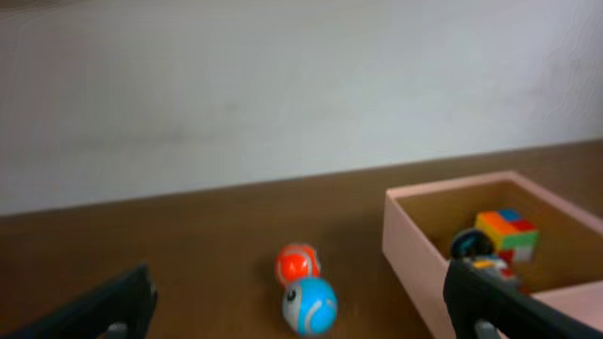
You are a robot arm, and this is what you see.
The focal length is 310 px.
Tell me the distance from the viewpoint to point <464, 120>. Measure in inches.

26.5 inches

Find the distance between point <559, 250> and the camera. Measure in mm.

366 millimetres

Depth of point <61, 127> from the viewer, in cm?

56.1 centimetres

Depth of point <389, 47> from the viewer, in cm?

58.3 centimetres

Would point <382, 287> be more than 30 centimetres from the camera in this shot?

yes

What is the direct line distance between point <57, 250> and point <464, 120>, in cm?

82.1 centimetres

